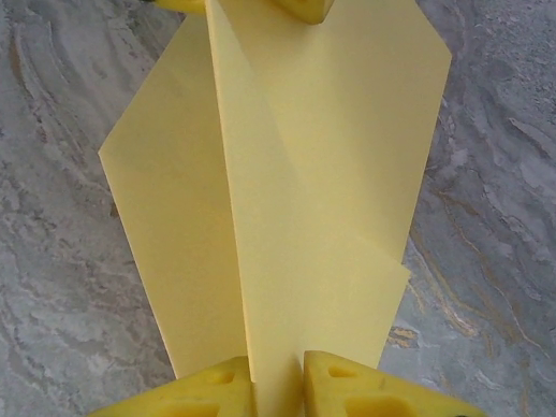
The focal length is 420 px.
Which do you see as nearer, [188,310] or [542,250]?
[188,310]

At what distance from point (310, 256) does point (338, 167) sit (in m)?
0.028

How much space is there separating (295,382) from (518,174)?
4.80 inches

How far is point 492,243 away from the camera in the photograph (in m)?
0.144

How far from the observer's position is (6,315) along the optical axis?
10.4 centimetres

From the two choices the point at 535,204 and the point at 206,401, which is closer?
the point at 206,401

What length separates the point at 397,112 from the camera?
14.3 centimetres

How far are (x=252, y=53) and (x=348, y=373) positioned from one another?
2.74 inches

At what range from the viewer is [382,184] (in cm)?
13.3

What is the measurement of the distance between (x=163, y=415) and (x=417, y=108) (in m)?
0.128

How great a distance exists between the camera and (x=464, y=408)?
0.217 ft

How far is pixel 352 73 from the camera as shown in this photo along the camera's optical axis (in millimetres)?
127

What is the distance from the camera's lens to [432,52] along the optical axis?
16.3 cm

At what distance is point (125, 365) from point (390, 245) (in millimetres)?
84

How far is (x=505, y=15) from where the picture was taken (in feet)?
0.617

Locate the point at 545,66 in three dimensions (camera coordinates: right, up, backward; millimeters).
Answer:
(117, 62, -182)

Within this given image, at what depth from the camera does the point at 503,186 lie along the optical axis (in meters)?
0.154

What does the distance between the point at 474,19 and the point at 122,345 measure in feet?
0.616

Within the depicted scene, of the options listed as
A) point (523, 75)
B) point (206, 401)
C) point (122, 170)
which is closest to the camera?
point (206, 401)

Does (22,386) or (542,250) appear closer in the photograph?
(22,386)

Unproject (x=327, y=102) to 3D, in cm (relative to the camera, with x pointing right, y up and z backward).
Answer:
(1.4, 3.0, -11.8)

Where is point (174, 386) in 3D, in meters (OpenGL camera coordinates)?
(-0.019, -0.032, -0.076)

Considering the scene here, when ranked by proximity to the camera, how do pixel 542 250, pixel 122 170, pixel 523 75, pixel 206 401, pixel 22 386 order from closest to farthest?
pixel 206 401 < pixel 22 386 < pixel 122 170 < pixel 542 250 < pixel 523 75
